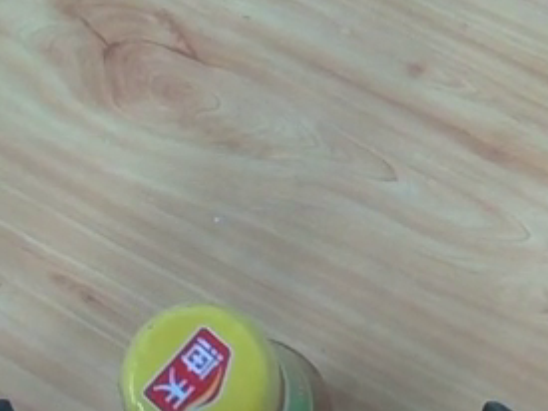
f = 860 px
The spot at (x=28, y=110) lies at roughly forty-one centimetres from the camera.
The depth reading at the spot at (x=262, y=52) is forty-one centimetres.
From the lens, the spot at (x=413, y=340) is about thirty-six centimetres away.
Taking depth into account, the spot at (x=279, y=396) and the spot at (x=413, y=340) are nineteen centimetres apart.
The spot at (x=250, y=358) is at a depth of seventeen centimetres.
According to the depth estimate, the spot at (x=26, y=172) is forty centimetres from the camera.
